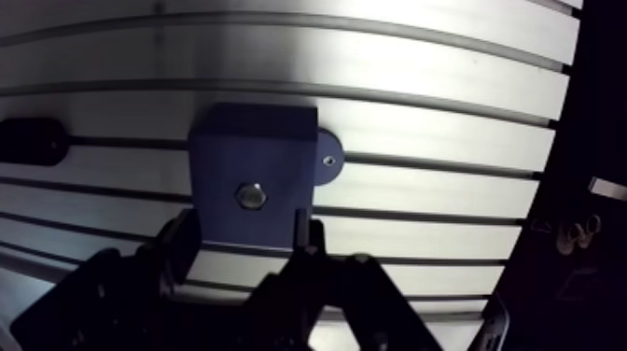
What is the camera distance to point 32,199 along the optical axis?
0.302 m

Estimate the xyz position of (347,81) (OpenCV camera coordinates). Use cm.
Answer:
(2.7, -7.3, 24.5)

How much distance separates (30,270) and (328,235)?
14.98 inches

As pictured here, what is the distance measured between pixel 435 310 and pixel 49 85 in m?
0.448

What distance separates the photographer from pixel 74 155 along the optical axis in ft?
0.910

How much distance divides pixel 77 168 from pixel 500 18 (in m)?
0.379

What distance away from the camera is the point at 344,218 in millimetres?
301

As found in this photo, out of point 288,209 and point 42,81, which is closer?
point 288,209

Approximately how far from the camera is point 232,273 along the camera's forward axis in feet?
1.092

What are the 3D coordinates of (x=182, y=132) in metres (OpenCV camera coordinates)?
(-0.100, -0.042, 0.266)

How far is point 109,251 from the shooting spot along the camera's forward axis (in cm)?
12.5

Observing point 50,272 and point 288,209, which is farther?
point 50,272

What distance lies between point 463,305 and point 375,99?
250mm

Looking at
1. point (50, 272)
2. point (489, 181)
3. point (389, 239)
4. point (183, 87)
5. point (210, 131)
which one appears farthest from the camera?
point (50, 272)

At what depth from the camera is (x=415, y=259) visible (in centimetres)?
32.8

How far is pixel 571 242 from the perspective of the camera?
4.581ft

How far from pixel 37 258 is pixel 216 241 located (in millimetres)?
307

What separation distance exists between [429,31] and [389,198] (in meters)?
0.137

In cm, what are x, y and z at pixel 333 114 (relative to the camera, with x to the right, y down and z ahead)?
(1.7, -5.2, 25.7)

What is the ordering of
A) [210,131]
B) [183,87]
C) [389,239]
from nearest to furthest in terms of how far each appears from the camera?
[210,131] → [183,87] → [389,239]

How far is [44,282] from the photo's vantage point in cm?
34.2

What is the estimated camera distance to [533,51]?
225mm

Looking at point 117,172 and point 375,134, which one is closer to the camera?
point 375,134
